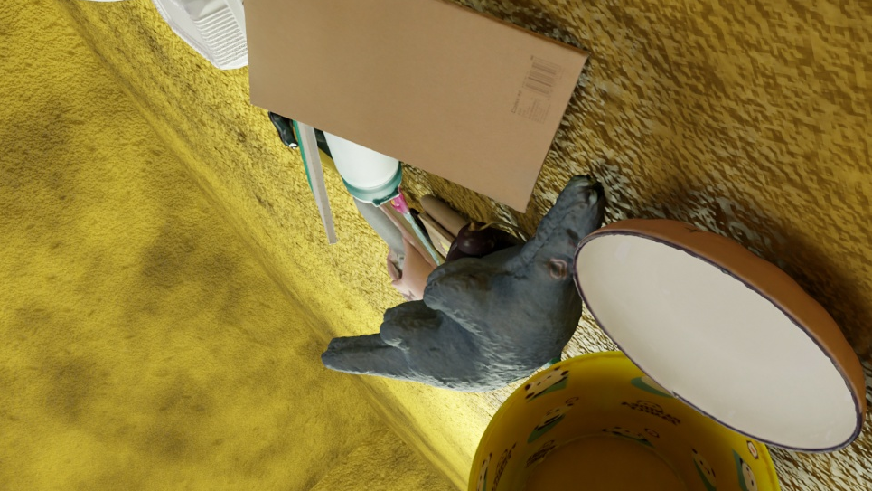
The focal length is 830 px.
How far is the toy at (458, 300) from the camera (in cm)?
65.8
